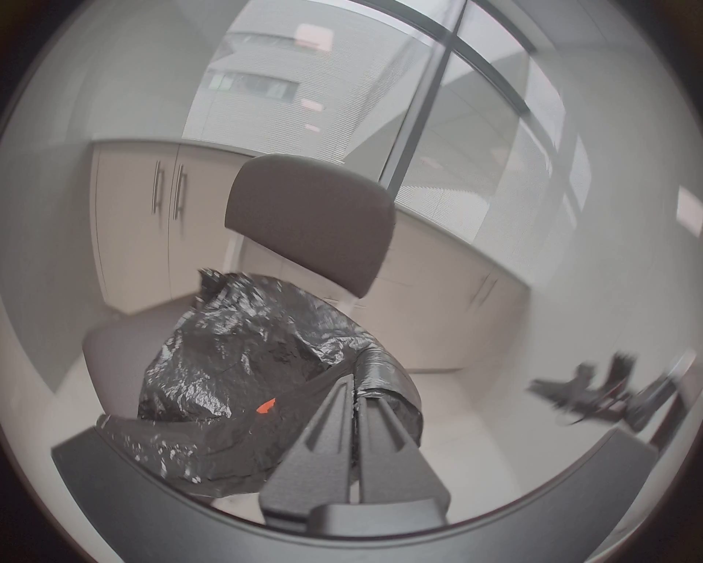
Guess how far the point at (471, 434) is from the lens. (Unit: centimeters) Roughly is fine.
77 cm

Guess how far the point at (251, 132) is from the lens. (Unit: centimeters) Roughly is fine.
58 cm

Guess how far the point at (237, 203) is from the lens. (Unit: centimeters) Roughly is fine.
38 cm

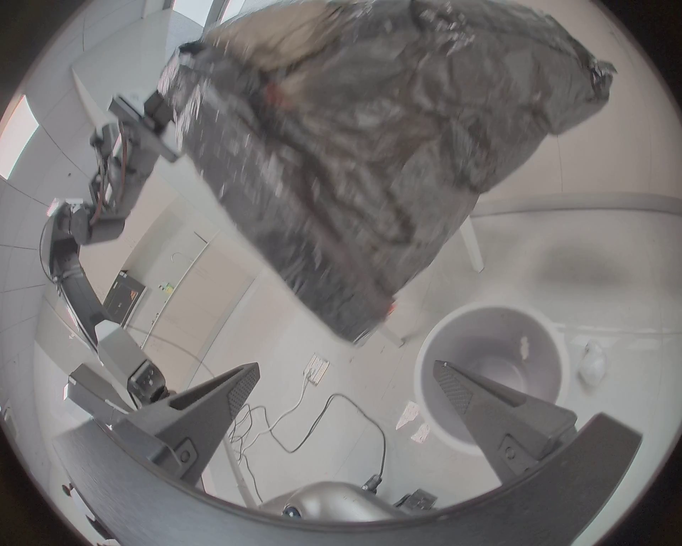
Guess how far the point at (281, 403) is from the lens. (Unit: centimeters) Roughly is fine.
70 cm

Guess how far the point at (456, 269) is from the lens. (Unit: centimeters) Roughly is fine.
60 cm

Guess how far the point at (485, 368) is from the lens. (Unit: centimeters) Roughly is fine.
34 cm

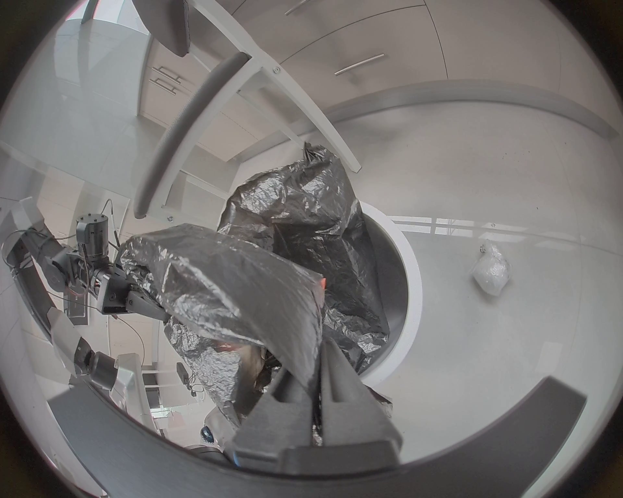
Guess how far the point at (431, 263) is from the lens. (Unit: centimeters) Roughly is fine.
32 cm

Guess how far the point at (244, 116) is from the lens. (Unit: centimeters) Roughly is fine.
60 cm

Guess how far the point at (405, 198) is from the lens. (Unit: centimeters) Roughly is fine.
38 cm

